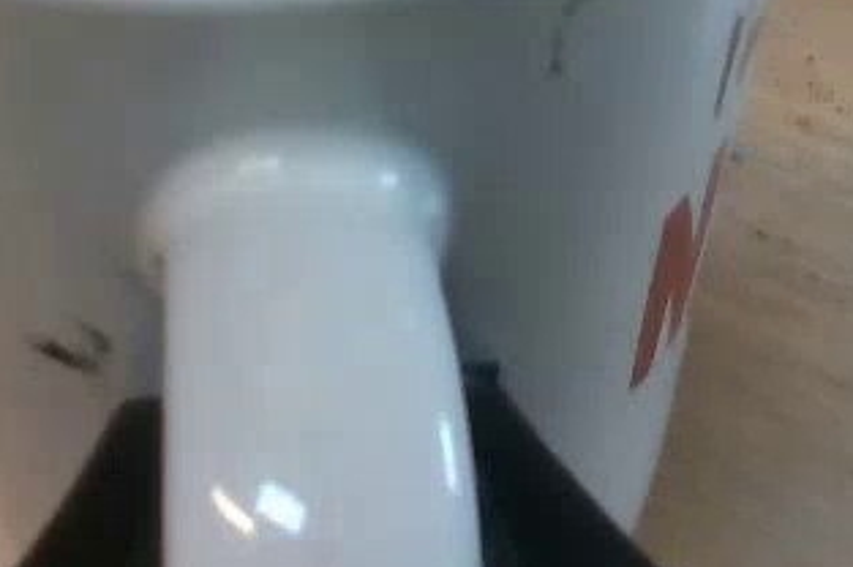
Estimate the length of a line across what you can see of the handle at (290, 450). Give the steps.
Physical span ≈ 1.6 cm
Edge pixels: (165, 457), (467, 441)
Span in pixels = √((467 - 165)² + (457 - 441)²) = 302 px
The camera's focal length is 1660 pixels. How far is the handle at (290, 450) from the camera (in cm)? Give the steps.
Distance = focal length · physical span / span in pixels = 1660 · 1.6 / 302 = 8.8 cm
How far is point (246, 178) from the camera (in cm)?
10.0
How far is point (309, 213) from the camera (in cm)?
9.8
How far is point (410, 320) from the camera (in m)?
0.092
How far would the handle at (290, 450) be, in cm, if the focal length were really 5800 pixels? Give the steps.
Distance = focal length · physical span / span in pixels = 5800 · 1.6 / 302 = 30.7 cm
